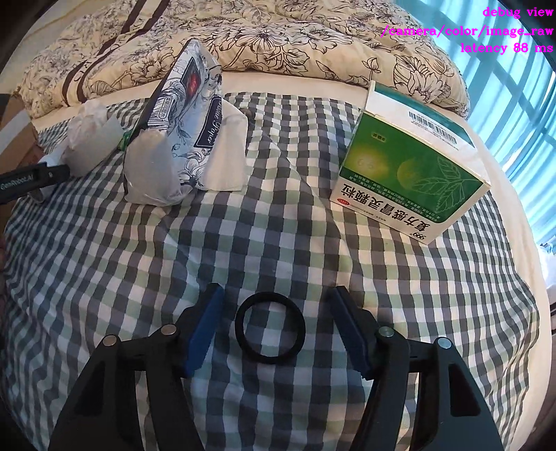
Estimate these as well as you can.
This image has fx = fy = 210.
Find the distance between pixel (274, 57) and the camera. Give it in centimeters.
26.4 cm.
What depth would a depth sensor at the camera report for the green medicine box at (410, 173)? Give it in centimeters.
Roughly 10.2 cm.
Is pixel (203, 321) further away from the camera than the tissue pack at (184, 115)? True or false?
False
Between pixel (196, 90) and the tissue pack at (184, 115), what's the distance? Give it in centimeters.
About 2.2 cm apart.
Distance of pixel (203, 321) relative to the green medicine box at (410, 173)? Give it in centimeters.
About 12.9 cm apart.
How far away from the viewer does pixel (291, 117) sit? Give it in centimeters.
I'd estimate 20.1 cm.
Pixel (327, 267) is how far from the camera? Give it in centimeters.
It's roughly 12.1 cm from the lens.
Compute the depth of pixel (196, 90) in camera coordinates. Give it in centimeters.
Around 11.7 cm.
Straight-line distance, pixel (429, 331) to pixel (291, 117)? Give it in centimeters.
Straight line: 22.5 cm.
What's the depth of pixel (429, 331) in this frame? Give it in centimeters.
9.9 cm, roughly.
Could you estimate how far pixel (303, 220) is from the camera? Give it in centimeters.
I'd say 13.5 cm.
